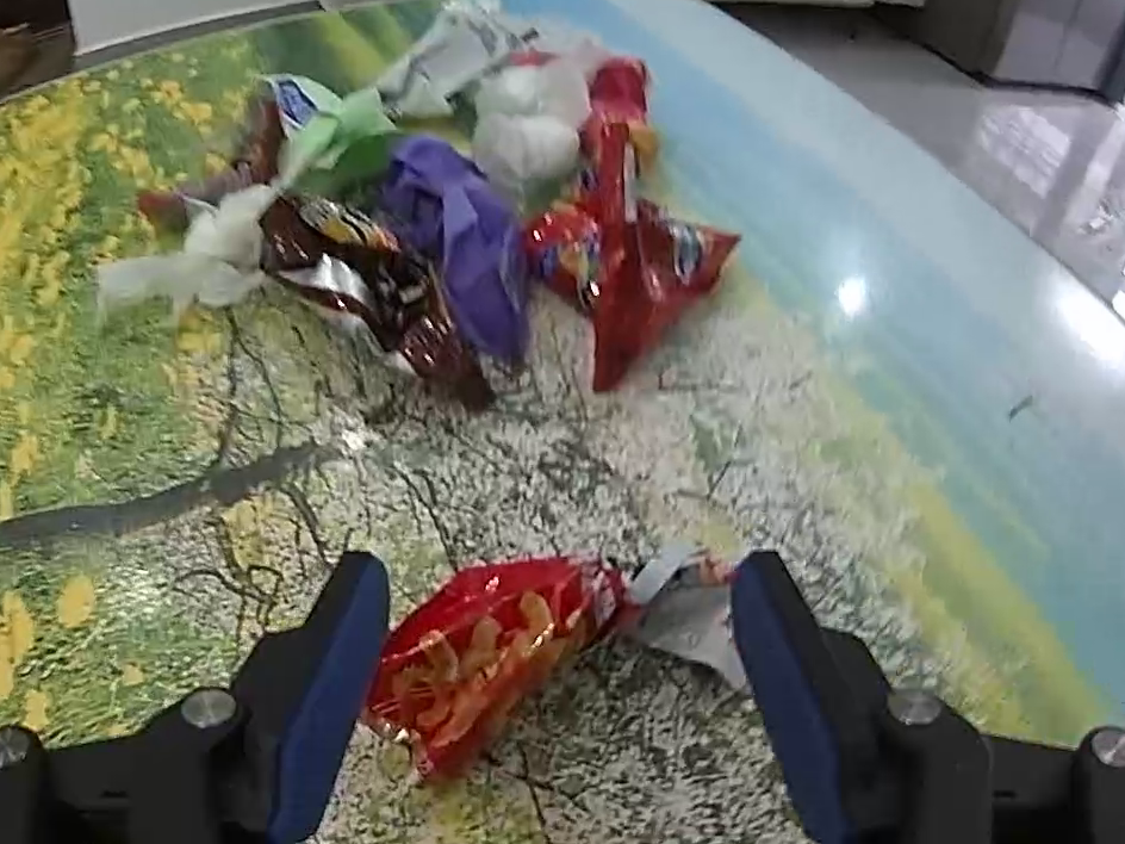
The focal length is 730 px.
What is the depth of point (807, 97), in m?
0.428
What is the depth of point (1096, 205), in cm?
147.6
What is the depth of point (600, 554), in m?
0.197
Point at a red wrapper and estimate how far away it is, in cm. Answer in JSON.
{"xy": [615, 255], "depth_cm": 22.9}
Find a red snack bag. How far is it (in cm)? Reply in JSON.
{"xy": [483, 643], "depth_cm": 14.4}
